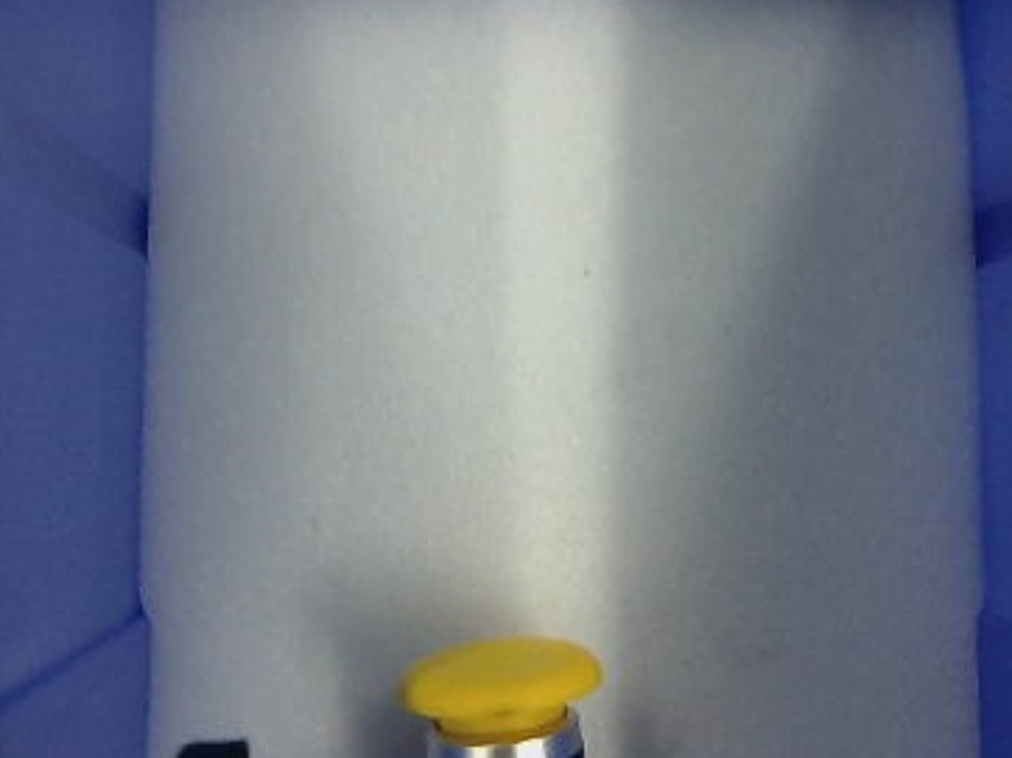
the yellow cap seen at (504, 689) major axis length ... 3.6 centimetres
the yellow cap seen at (504, 689) depth ... 23.5 centimetres
